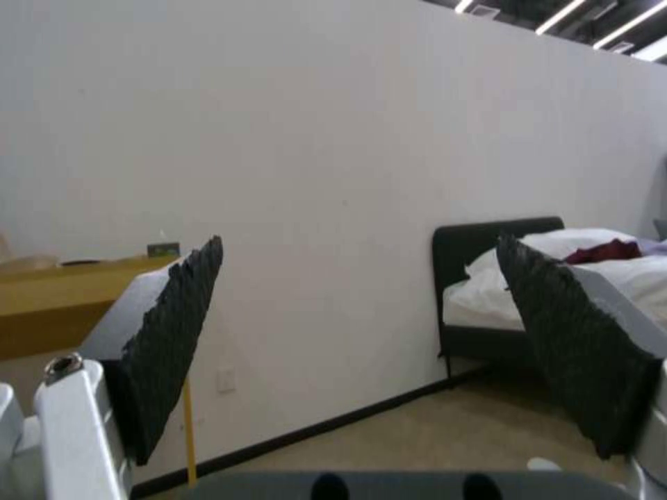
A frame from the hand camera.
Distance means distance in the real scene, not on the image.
> Next, the distance between the point at (458, 131) and the point at (18, 242).
The distance from the point at (458, 131) to the point at (18, 242) is 246 centimetres.
> Next, the distance between the point at (369, 321) and the point at (462, 439).
The distance from the point at (369, 321) to the point at (462, 439) is 68 centimetres.
> Next, the distance between the point at (251, 397) and the point at (267, 179).
The distance from the point at (251, 397) to the point at (267, 179) is 85 centimetres.
> What's the difference between how far the point at (458, 131) is and how far the point at (251, 397) is from the camera?
Compared with the point at (251, 397), the point at (458, 131) is farther from the lens by 69 centimetres.
> How far away does the point at (369, 321) sit from the point where this was shot?
The point at (369, 321) lies at roughly 201 centimetres from the camera.
> Is the point at (267, 179) or is the point at (462, 439) the farther one from the camera?
Between the point at (267, 179) and the point at (462, 439), the greater distance from the camera belongs to the point at (267, 179).
> depth of the point at (337, 198)
The point at (337, 198) is at a depth of 197 centimetres.
